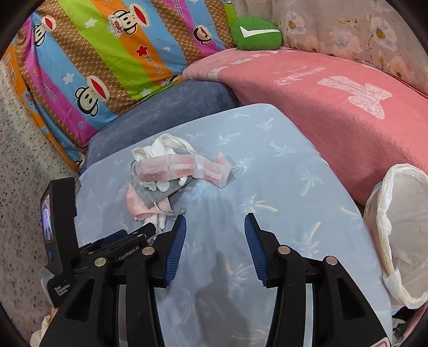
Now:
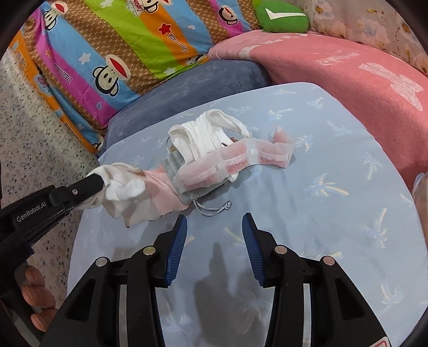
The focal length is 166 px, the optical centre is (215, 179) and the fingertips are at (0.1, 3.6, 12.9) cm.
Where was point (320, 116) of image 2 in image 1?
[266, 138]
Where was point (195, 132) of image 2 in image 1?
[152, 153]
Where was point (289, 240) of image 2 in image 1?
[216, 250]
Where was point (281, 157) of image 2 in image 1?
[216, 175]
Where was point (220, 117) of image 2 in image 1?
[170, 139]
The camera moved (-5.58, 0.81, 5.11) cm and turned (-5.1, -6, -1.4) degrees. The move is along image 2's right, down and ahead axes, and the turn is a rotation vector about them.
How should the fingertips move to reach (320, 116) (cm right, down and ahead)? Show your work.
In image 1: (266, 138)
Lens distortion: too large to triangulate
Estimated depth: about 23.9 cm
Right of the camera: about 19.0 cm
Down from the camera: about -11.4 cm
From the fingertips = (right, down, depth) - fingertips = (19.0, -11.4, 23.9) - (0.1, 3.6, 12.9) = (18.9, -15.0, 11.0) cm
Between the fingers? no
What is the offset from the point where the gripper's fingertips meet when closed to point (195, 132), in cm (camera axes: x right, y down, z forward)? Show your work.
In image 1: (152, 153)
Lens distortion: too large to triangulate
Estimated depth: about 19.1 cm
Right of the camera: about -2.4 cm
Down from the camera: about -5.6 cm
From the fingertips = (right, down, depth) - fingertips = (-2.4, -5.6, 19.1) - (0.1, 3.6, 12.9) = (-2.5, -9.2, 6.2) cm
Between the fingers? no
